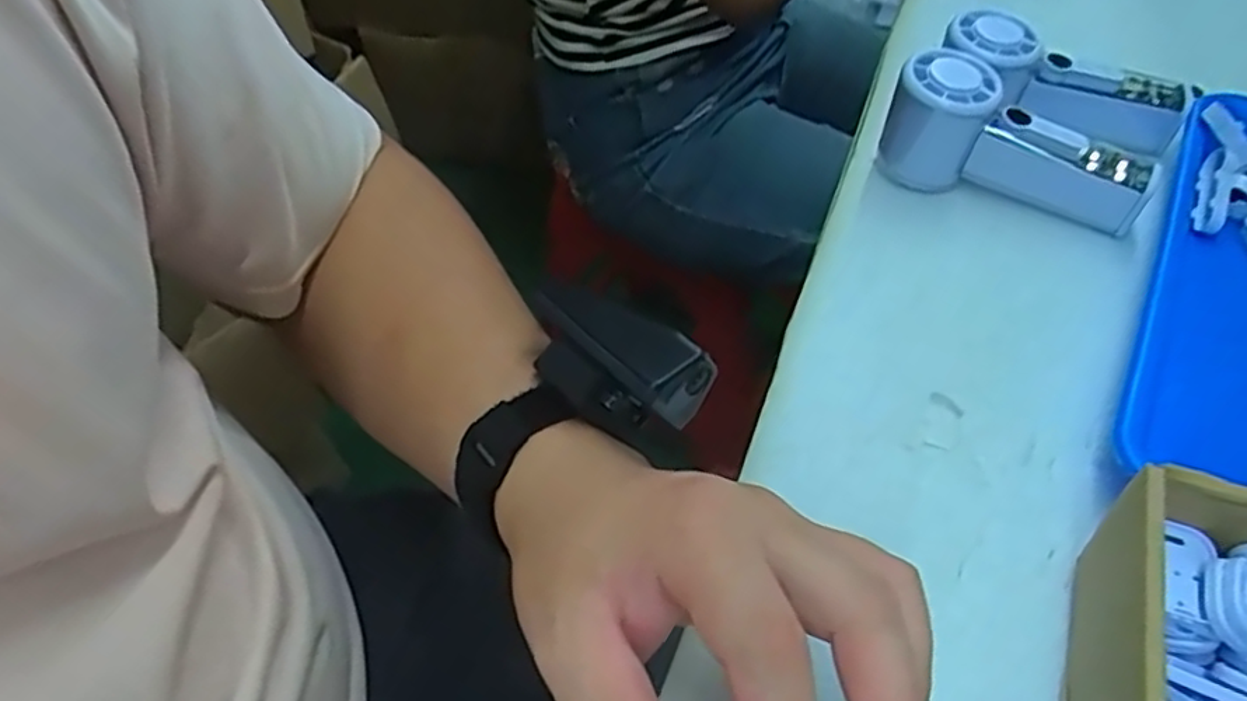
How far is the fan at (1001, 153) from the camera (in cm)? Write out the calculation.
Opposite edges: (891, 104), (1154, 182)
Physical span ≈ 15.8 cm
Apparent span = √((1154 − 891)² + (182 − 104)²) = 274 px
Focal length ≈ 790 px
Depth = focal length × physical span / apparent span = 790 × 15.8 / 274 = 45.6 cm
